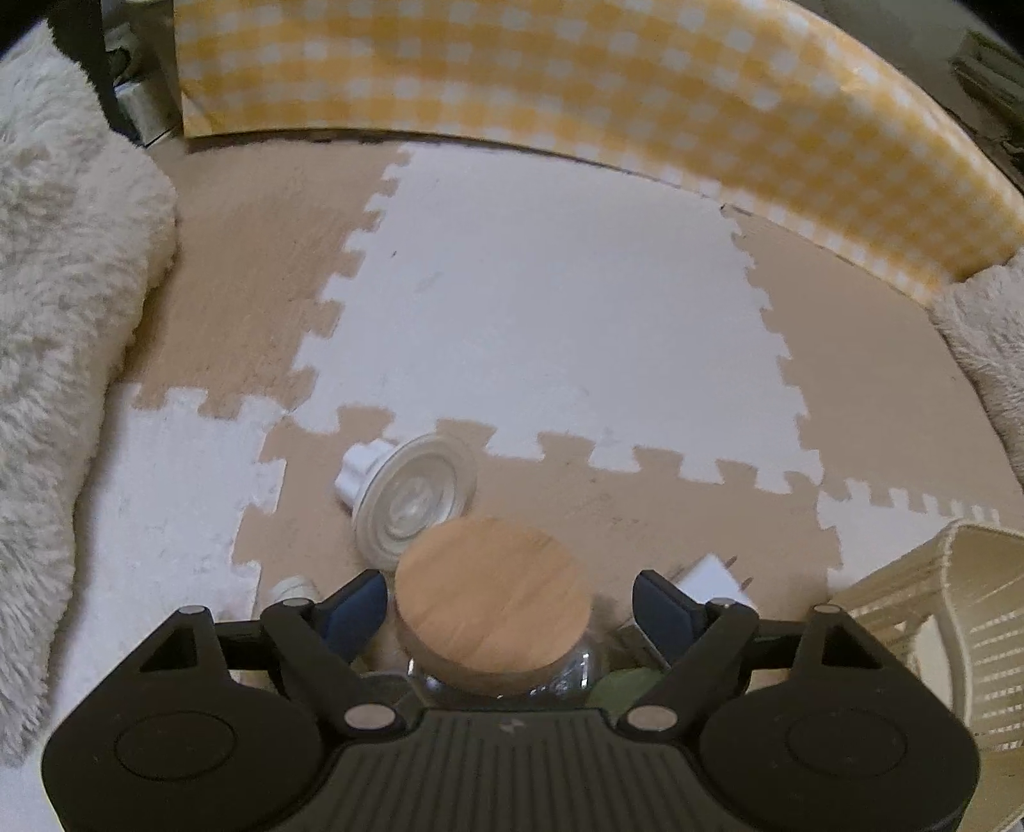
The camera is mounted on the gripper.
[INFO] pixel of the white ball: White ball not found
